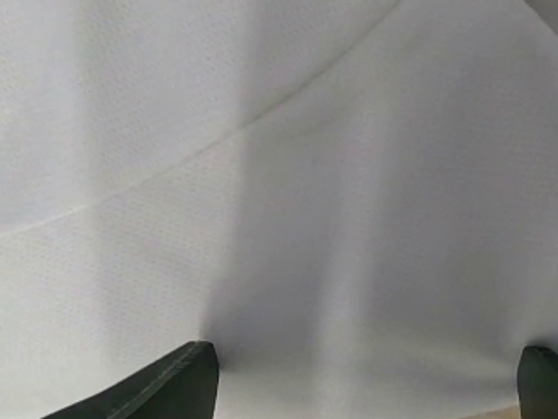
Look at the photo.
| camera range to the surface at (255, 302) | 15.6 centimeters |
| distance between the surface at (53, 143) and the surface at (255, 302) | 5.7 centimeters |
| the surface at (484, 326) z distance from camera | 13.9 centimeters |
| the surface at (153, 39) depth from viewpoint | 14.2 centimeters |
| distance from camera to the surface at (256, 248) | 15.1 centimeters |
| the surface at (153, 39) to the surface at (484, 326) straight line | 9.1 centimeters |
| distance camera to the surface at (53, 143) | 15.8 centimeters |
